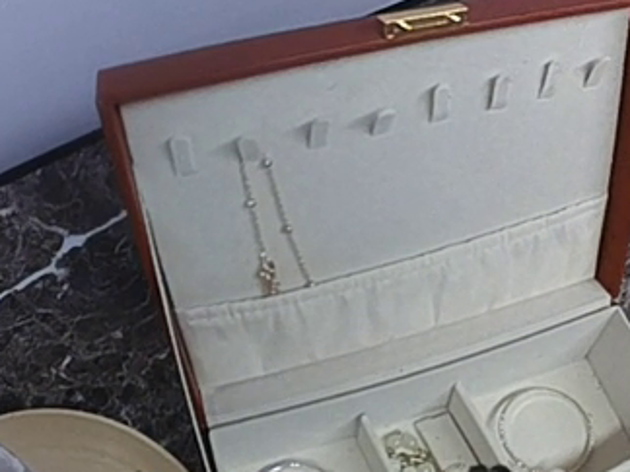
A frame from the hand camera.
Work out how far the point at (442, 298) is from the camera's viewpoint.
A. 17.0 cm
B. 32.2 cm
B
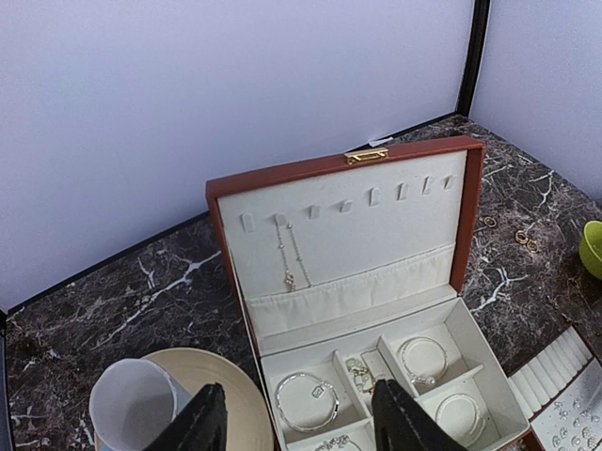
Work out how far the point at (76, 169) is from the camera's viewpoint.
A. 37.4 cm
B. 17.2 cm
A
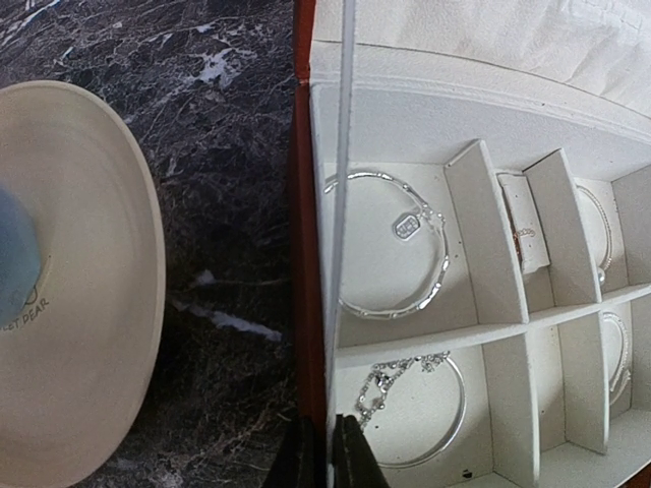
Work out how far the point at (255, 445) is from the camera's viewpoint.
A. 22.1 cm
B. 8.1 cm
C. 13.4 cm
C
